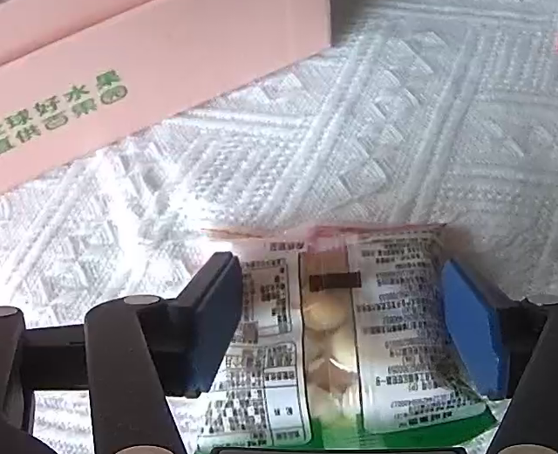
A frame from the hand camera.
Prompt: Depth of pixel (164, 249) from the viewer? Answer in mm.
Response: 197

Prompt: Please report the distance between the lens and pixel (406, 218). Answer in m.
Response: 0.196

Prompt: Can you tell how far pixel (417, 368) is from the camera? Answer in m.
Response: 0.152

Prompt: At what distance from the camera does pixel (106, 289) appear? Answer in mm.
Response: 192

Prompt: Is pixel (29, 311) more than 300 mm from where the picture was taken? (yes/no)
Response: no

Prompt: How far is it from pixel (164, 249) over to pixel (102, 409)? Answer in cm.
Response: 12.2

